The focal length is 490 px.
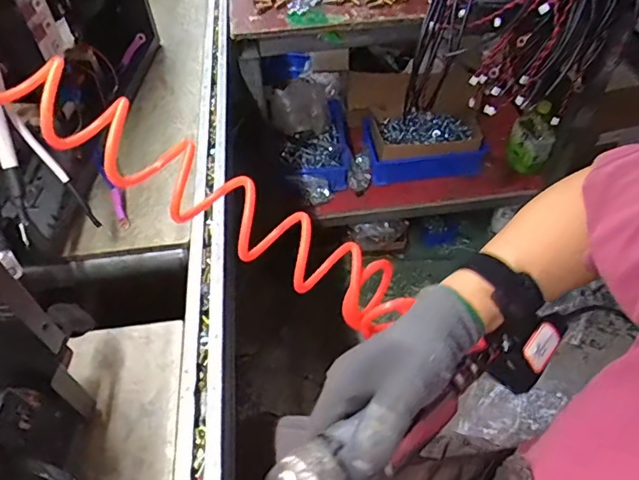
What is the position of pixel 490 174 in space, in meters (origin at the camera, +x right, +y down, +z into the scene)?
(0.432, -0.166, 1.245)

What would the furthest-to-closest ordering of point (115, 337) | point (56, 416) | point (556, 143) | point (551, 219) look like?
point (556, 143) → point (115, 337) → point (56, 416) → point (551, 219)

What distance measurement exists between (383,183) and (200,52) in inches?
22.51

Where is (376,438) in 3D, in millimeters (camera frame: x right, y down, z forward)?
(32, 112, 277)

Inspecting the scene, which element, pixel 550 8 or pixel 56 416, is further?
pixel 550 8

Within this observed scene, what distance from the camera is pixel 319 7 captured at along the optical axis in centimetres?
87.6

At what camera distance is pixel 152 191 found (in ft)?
2.039

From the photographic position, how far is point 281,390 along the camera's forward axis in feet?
3.999

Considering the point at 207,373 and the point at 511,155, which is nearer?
the point at 207,373

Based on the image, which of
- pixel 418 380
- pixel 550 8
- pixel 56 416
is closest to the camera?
pixel 418 380

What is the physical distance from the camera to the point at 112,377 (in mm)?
480

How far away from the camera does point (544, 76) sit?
2.918 ft

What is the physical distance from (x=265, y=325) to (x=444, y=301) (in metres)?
0.918

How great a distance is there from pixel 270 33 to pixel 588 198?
66.7 centimetres

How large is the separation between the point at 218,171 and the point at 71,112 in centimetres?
22.7

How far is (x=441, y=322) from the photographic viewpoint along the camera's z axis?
33.7 centimetres

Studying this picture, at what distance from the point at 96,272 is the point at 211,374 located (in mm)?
220

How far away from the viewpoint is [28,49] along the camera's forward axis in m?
0.572

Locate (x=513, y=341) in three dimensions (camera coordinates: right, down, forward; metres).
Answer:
(0.143, 0.075, 0.364)

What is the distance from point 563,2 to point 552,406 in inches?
30.80

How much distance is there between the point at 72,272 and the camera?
589 millimetres

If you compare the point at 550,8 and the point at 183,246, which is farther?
the point at 550,8

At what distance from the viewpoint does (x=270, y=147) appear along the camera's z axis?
3.997 ft
